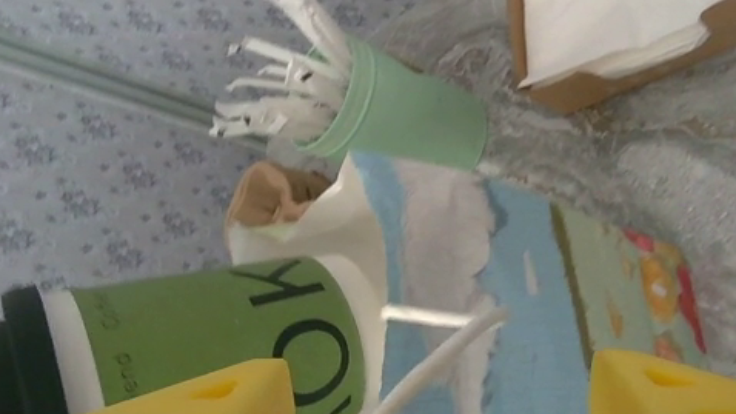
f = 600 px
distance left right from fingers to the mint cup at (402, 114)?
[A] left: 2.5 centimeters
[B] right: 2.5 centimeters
A

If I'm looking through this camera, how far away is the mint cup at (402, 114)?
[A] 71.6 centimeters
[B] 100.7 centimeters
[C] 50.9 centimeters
C

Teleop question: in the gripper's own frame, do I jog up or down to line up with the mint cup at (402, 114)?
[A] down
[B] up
A

